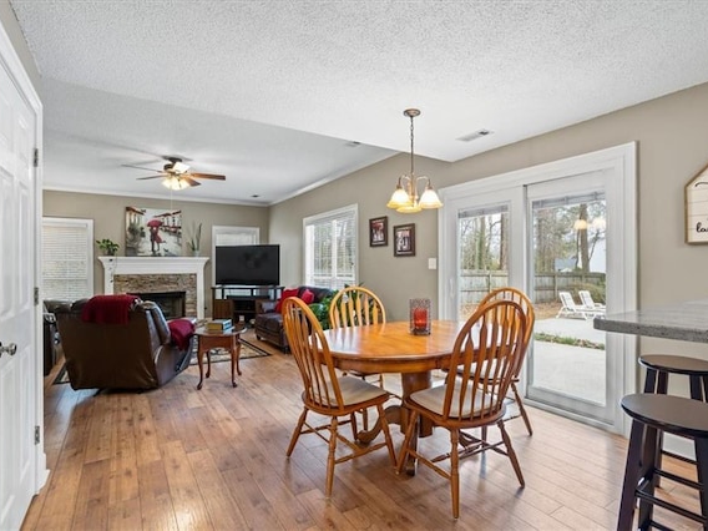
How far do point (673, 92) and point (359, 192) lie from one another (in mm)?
3611

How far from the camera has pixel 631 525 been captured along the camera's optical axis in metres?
1.38

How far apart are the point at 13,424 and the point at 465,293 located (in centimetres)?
343

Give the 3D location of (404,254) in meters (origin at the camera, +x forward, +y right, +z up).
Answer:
(4.67, 0.60, 0.12)

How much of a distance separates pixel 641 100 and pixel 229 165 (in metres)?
4.69

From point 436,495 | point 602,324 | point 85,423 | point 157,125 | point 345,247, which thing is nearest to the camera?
point 602,324

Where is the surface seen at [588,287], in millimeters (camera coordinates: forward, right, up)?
(3015, 1803, -167)

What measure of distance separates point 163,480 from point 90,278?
20.4 feet

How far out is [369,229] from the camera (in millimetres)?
5293

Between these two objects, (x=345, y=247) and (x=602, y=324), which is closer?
(x=602, y=324)

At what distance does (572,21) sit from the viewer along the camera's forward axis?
5.83 feet

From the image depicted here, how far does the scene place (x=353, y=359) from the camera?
206cm

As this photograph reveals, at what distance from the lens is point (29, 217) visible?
206 cm

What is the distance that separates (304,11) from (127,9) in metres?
0.76

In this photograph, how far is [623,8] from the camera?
1.68 m

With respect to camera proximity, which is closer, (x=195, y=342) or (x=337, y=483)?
(x=337, y=483)

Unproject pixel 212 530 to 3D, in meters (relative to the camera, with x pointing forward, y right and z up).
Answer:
(1.83, -0.64, -1.20)

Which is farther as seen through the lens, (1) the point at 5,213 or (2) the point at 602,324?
(1) the point at 5,213

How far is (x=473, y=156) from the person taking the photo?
3829 mm

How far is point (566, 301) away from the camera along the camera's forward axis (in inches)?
125

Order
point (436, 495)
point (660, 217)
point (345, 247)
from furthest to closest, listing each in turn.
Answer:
point (345, 247), point (660, 217), point (436, 495)

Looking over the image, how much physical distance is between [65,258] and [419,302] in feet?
23.0

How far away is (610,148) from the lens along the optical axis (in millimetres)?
2782
